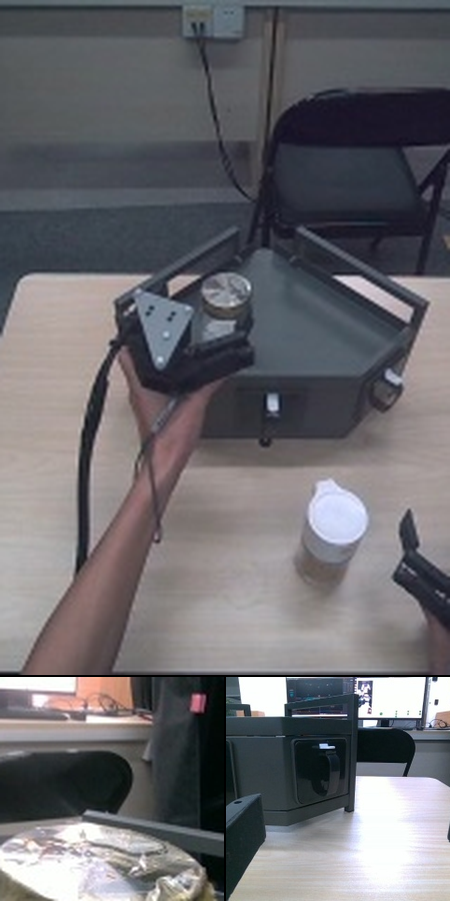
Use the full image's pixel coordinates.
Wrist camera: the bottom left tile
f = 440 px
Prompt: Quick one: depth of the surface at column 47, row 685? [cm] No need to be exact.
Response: 183

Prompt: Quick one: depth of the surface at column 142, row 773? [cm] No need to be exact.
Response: 174

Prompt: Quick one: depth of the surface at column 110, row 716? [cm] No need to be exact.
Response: 189

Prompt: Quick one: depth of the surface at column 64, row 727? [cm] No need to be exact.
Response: 161

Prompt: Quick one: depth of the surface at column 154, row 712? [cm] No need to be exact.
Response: 158

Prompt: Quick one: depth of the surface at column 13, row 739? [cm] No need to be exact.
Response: 152

